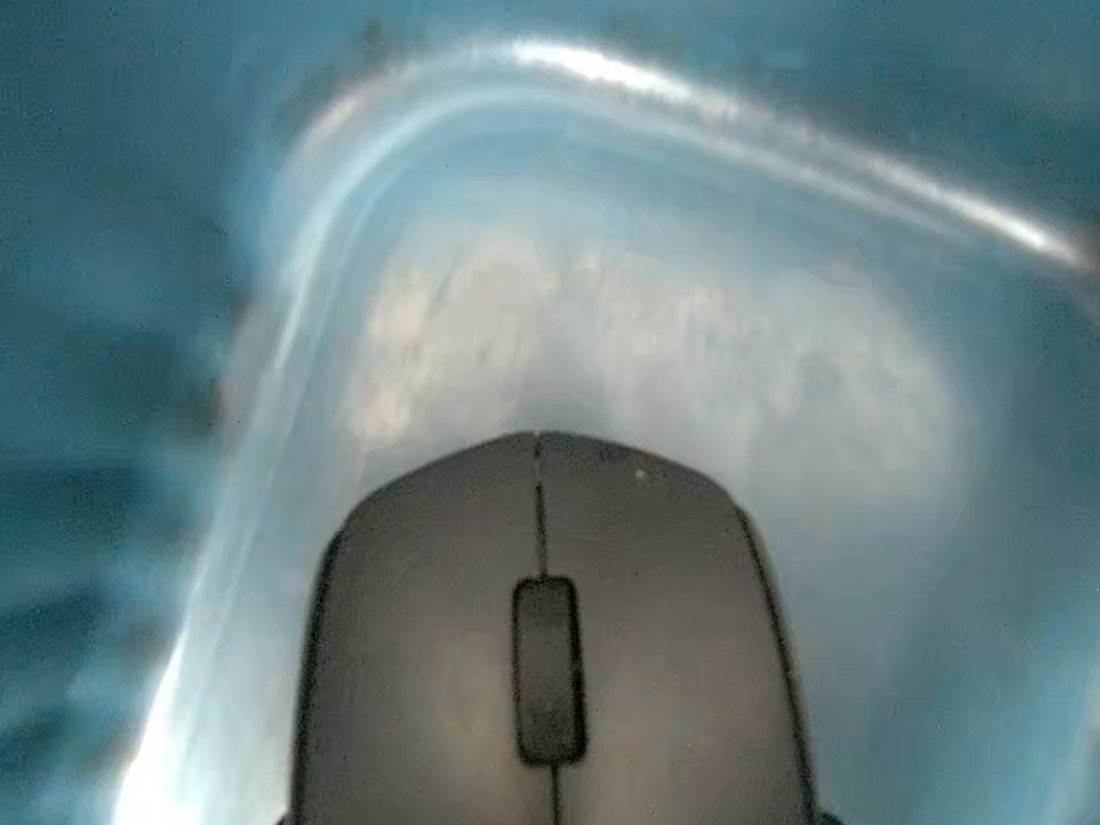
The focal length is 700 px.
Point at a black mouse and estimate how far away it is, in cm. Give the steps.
Pixel: (554, 816)
Edge pixels: (294, 760), (806, 759)
Span in the image = √((806 − 294)² + (760 − 759)²) = 512 px
True span ≈ 4.9 cm
Depth = focal length × true span ÷ span in the image = 700 × 4.9 ÷ 512 = 6.7 cm
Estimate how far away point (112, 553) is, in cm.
9.7
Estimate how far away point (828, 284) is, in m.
0.100
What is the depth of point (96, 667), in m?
0.098
